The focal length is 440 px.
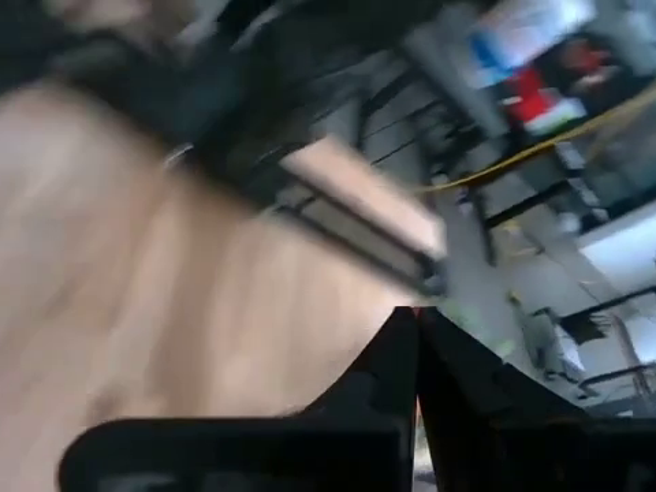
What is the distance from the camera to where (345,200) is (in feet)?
1.928

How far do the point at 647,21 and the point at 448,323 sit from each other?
144.56 inches

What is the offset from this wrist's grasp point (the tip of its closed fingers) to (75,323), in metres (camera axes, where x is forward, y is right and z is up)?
(0.206, -0.189, -0.033)

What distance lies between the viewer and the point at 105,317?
0.328m

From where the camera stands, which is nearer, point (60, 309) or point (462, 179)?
point (60, 309)

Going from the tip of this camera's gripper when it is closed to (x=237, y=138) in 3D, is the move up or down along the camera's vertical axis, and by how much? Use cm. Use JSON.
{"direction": "up", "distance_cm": 12.3}

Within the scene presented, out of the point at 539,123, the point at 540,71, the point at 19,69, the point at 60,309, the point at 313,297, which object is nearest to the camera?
the point at 60,309

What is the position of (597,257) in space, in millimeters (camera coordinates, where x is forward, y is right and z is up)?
(3756, 2443, -105)

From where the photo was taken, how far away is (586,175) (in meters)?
2.930

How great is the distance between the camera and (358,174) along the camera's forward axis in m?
0.645

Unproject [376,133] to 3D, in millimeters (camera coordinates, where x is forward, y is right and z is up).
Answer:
(2680, 301, 684)

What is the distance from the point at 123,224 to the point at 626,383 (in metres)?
3.332

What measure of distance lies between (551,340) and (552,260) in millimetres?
1404

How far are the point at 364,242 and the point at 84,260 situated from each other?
12.87 inches

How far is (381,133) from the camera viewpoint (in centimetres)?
272.7

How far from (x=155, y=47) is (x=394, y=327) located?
1.490 feet

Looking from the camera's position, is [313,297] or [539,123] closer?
[313,297]

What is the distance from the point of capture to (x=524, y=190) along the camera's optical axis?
3.636 m

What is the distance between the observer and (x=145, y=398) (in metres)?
0.322

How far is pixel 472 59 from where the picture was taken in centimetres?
81.6

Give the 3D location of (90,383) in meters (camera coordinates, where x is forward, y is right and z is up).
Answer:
(0.304, -0.152, -0.089)

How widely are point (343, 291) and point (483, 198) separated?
3274 millimetres

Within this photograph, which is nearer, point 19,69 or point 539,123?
point 19,69

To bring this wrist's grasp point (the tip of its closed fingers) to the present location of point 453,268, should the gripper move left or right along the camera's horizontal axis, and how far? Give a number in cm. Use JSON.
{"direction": "right", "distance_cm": 74.9}

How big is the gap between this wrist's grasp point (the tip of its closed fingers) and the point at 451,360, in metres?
0.033

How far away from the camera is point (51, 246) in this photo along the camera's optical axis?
0.325 m

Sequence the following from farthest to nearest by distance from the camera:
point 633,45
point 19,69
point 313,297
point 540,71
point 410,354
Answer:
point 633,45
point 540,71
point 313,297
point 19,69
point 410,354
